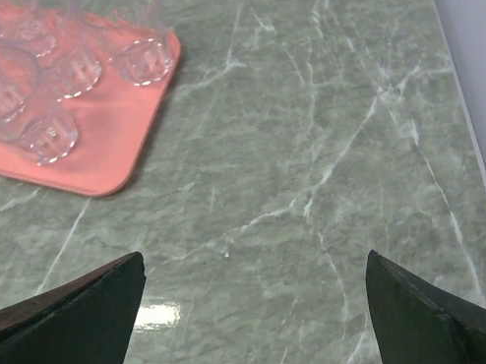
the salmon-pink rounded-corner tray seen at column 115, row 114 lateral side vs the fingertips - left
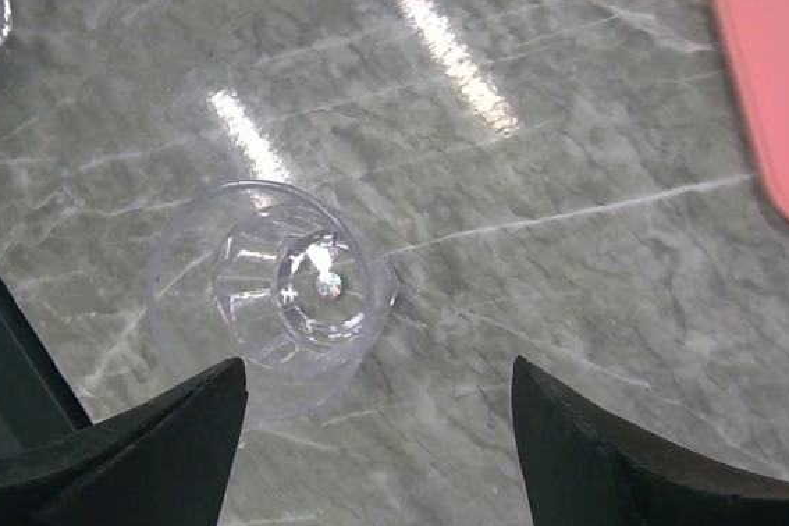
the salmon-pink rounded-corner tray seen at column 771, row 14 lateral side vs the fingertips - right
